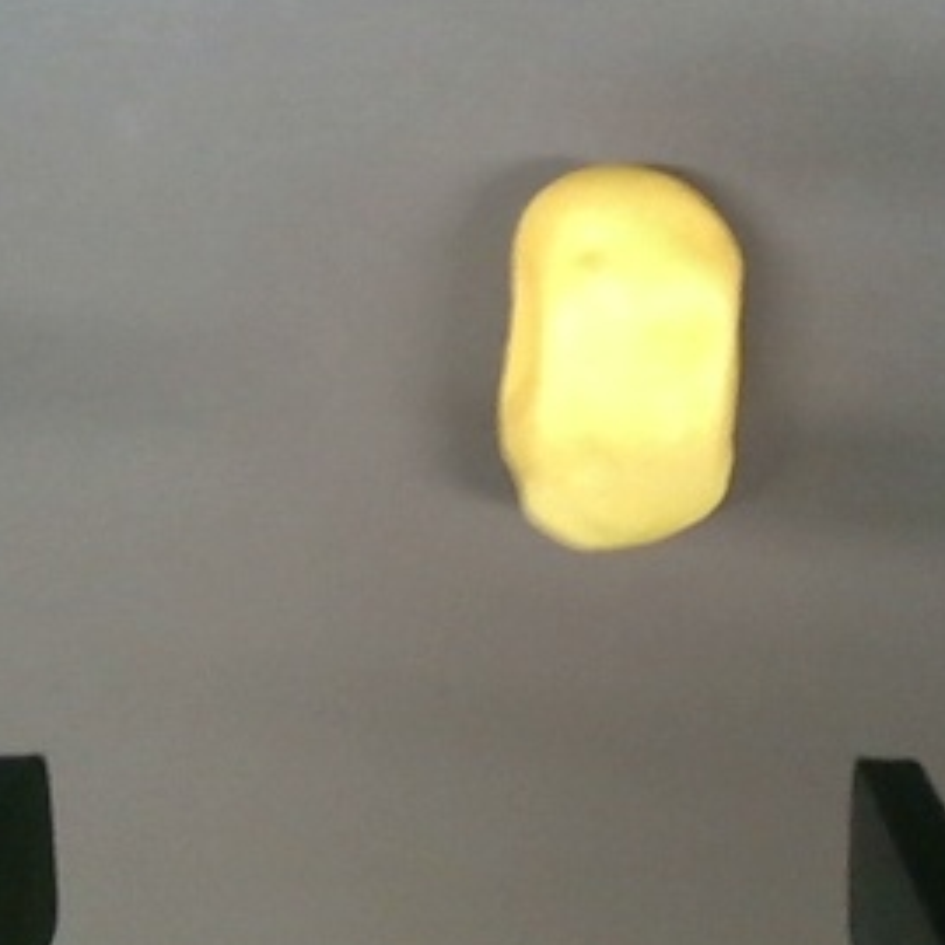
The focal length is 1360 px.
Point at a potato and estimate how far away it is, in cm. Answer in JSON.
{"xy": [624, 351], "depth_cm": 28.3}
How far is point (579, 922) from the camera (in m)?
0.379
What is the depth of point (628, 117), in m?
0.321
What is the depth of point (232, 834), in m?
0.377
